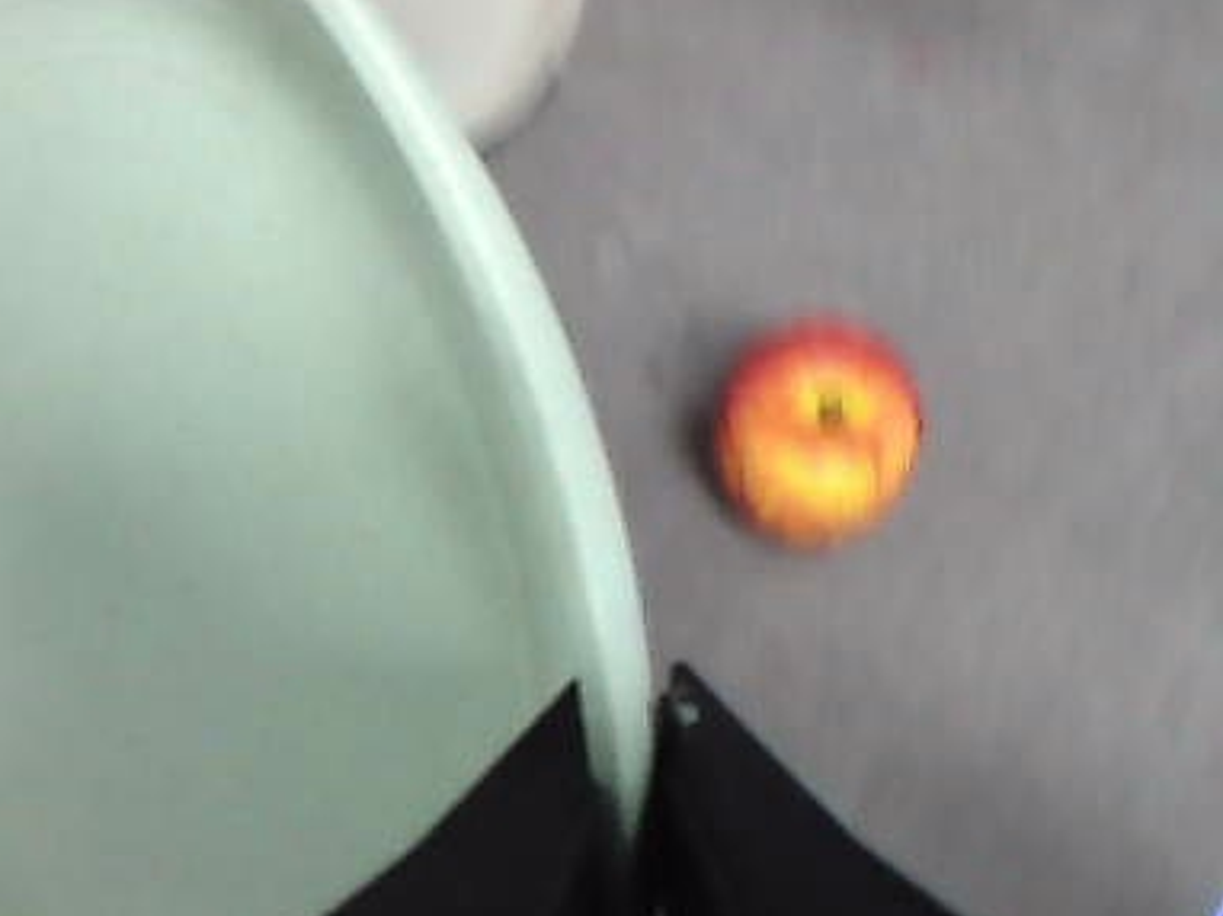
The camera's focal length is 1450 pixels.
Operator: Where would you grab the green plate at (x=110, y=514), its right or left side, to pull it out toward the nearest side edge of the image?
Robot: left
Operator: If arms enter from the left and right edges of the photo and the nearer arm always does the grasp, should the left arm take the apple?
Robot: no
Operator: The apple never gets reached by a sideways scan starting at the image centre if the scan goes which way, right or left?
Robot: left
